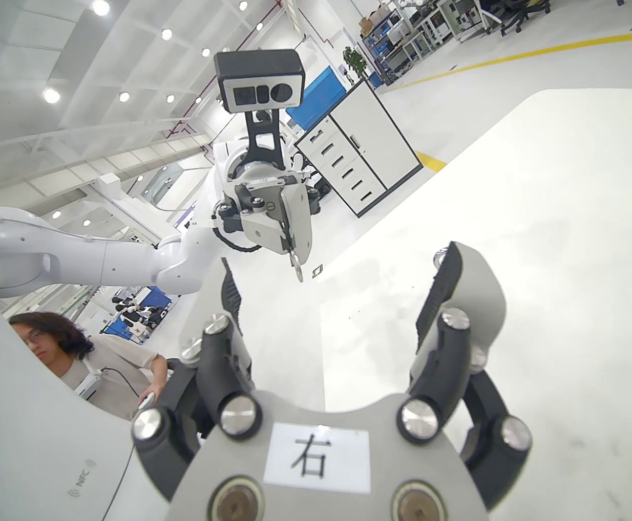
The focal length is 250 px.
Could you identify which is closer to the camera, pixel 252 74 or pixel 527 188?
pixel 252 74

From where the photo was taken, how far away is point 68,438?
25.9 cm

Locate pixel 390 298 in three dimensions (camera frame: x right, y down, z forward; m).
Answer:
(0.115, 0.057, 0.376)

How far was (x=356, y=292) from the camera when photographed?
17.72 inches

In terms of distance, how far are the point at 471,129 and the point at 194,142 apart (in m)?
5.977

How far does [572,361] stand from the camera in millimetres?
176

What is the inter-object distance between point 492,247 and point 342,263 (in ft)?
1.009

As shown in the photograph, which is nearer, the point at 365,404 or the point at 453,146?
the point at 365,404

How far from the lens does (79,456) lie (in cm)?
25.5

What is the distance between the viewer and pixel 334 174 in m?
2.165

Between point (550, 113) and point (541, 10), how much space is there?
14.547ft

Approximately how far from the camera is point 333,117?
76.06 inches

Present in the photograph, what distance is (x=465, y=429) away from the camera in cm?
20.4

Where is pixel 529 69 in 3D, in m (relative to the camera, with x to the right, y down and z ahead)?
(1.908, -1.695, 1.917)

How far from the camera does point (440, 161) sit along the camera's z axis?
2.045 m

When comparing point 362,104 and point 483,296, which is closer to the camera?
point 483,296

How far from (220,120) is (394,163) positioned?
5185 mm
